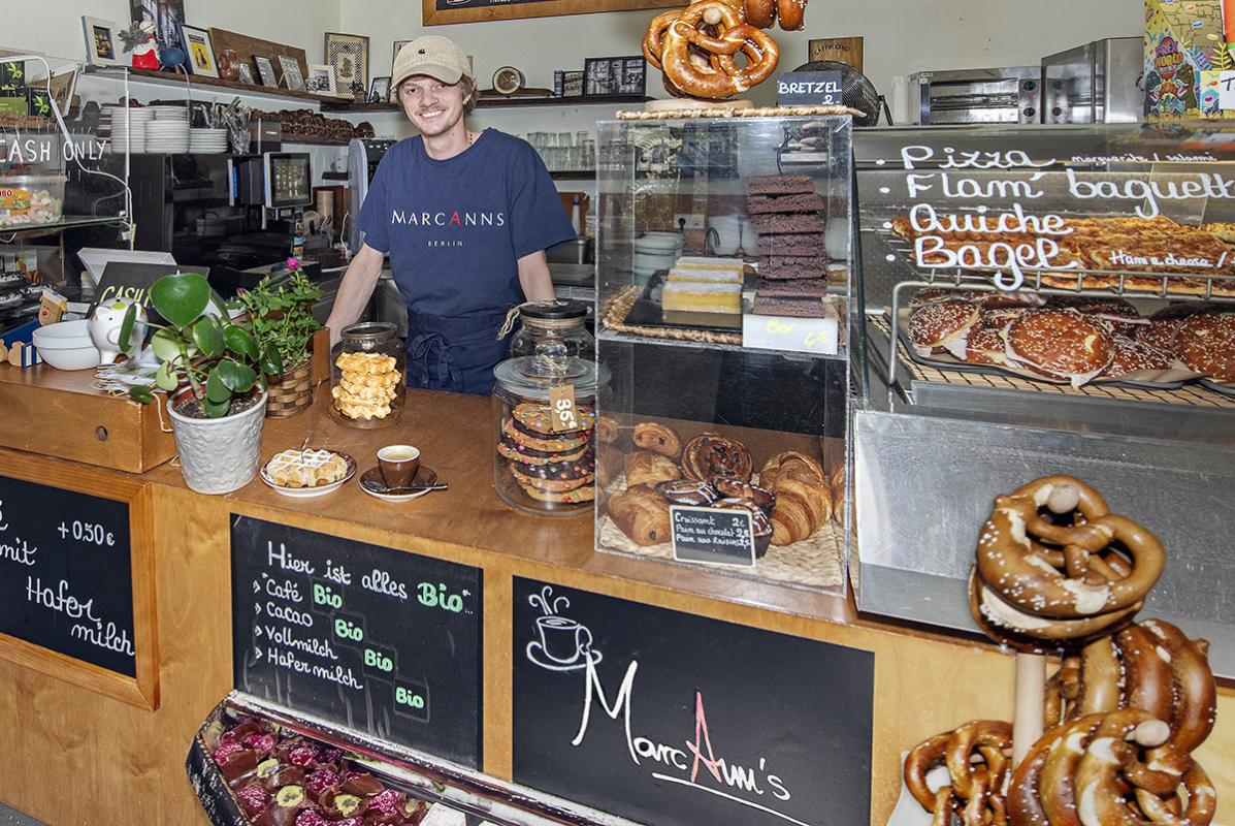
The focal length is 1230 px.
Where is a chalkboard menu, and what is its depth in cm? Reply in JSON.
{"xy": [359, 636], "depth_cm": 207.4}
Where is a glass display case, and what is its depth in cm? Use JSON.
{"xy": [725, 344], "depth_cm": 182.0}
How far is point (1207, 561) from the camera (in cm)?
156.1
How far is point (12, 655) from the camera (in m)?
2.433
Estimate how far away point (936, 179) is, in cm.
173.6
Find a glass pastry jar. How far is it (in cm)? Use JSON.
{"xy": [546, 431], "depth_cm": 201.8}
